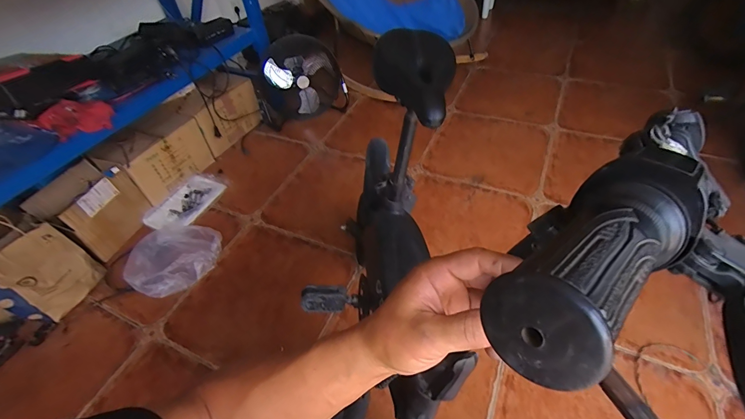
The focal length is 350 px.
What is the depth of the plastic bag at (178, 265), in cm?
121.0
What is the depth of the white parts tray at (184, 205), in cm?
141.2
